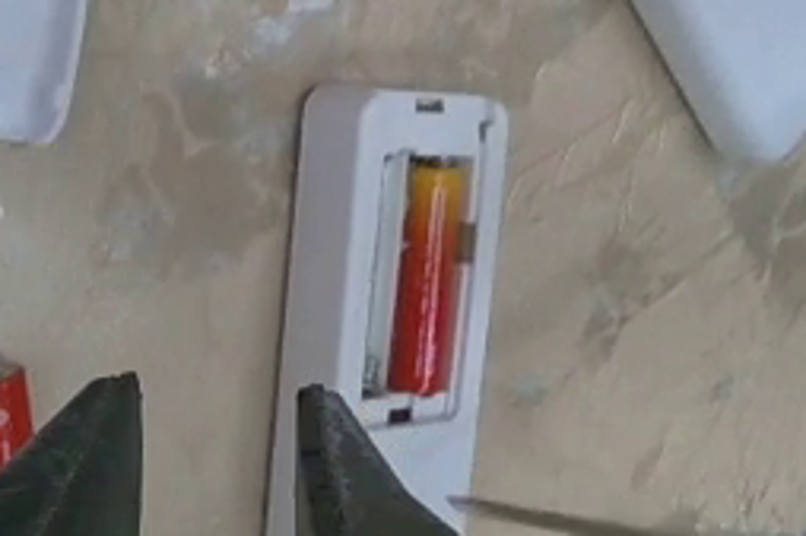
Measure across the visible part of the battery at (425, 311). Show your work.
Physical span ≈ 4.4 cm
Edges: (417, 395), (442, 158)
Span in pixels = √((442 - 417)² + (395 - 158)²) = 238 px
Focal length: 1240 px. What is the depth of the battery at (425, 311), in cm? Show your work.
Depth = focal length · physical span / span in pixels = 1240 · 4.4 / 238 = 22.9 cm
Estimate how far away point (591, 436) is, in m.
0.29
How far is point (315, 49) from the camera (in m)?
0.23
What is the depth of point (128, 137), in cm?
21.2
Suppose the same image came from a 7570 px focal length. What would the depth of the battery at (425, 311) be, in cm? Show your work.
Depth = focal length · physical span / span in pixels = 7570 · 4.4 / 238 = 139.9 cm
